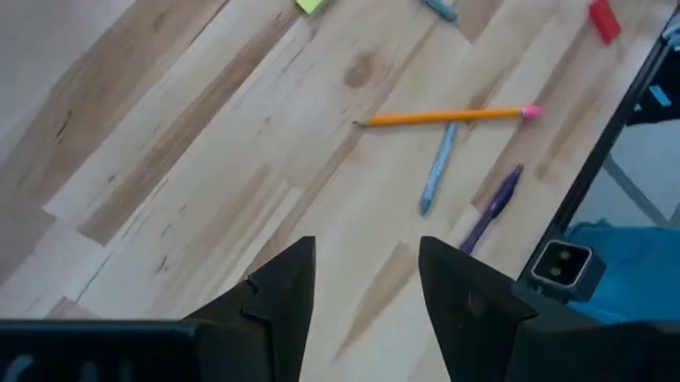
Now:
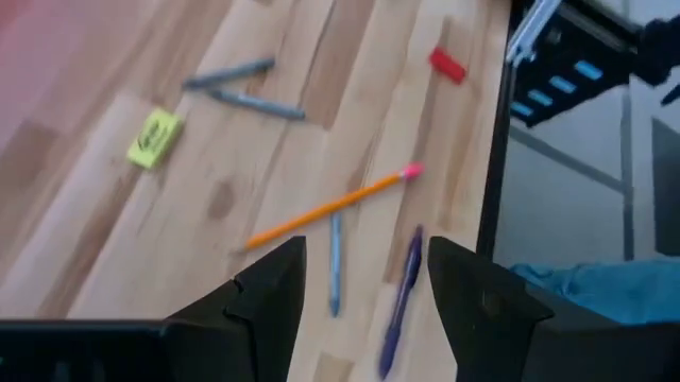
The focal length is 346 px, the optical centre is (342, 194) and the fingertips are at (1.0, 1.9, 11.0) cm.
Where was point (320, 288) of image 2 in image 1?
[417, 186]
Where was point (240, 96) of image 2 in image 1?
out of view
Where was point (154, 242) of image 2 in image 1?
[293, 86]
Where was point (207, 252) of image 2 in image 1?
[335, 113]
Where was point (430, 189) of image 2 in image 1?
[541, 136]
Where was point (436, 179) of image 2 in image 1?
[549, 129]
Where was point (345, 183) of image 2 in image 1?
[470, 98]
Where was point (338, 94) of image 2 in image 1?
[492, 8]
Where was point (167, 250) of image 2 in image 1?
[302, 99]
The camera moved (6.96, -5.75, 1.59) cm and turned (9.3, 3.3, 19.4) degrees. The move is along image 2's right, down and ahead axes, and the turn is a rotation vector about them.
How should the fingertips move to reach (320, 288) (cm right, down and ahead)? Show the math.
Match in image 1: (417, 186)
Lens distortion: small
Corrected for the turn = (417, 186) rotated by (-9.3, -3.3, -19.4) degrees = (399, 220)
Shift in x = 399 - 320 = 79 px
Pixels from centre = 399 - 342 = 57 px
Depth = (focal length · move right - pixels from centre · move ahead) / shift = (346 · 6.96 - 57 · 1.59) / 79 = (2408.16 - 90.63) / 79 = 2317.53 / 79 = 29.3 cm
Right of the camera = (x - centre x) · depth / focal length = (320 - 342) · 29.3 / 346 = -1.9 cm
Down from the camera = (y - centre y) · depth / focal length = (288 - 194) · 29.3 / 346 = 8.0 cm
Offset = (right, down, depth) - fingertips = (-1.9, 8.0, 29.3) - (1.0, 1.9, 11.0) = (-2.9, 6.1, 18.3) cm
Between the fingers? no
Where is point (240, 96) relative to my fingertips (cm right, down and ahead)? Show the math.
Match in image 1: out of view, so can't triangulate
Estimated depth ≈ 30.4 cm
Right of the camera = (x - centre x) · depth / focal length = (240 - 342) · 30.4 / 346 = -9.0 cm
Down from the camera = (y - centre y) · depth / focal length = (96 - 194) · 30.4 / 346 = -8.6 cm
Offset = (right, down, depth) - fingertips = (-9.0, -8.6, 30.4) - (1.0, 1.9, 11.0) = (-10.0, -10.5, 19.4) cm
Between the fingers? no
